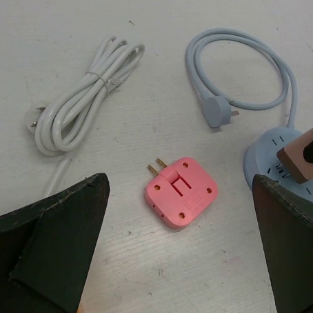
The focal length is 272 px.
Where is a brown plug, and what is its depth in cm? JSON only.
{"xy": [296, 163], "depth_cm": 26.3}
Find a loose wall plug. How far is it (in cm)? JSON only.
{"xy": [216, 111], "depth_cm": 31.8}
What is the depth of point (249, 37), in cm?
44.6
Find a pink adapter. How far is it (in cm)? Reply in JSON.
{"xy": [180, 201], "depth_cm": 26.4}
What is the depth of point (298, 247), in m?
0.086
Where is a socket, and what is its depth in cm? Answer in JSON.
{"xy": [263, 163], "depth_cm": 29.8}
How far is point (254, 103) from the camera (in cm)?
37.9
